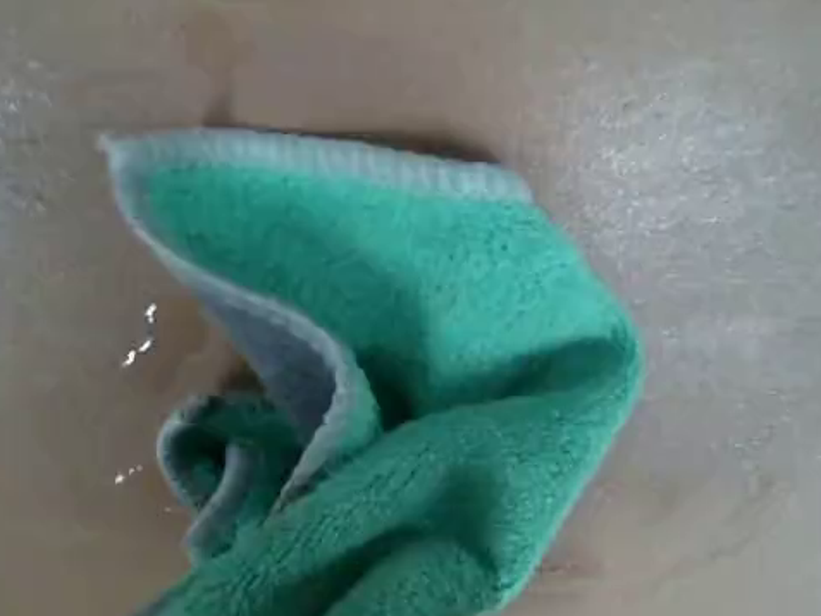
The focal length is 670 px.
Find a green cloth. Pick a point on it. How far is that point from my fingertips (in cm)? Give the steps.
Where the fingertips would meet: at (329, 590), depth ≈ 15.6 cm
Green cloth: at (438, 346), depth ≈ 12.0 cm
Ahead = object depth - fingertip depth = 12.0 - 15.6 = -3.6 cm
Right of the fingertips ≈ 2.2 cm
Down from the fingertips ≈ -5.6 cm
Distance = sqrt(ahead^2 + right^2 + down^2) = sqrt((-3.6)^2 + 2.2^2 + (-5.6)^2) = 7.0 cm
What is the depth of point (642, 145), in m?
0.113
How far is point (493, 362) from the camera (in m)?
0.121
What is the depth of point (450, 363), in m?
0.121
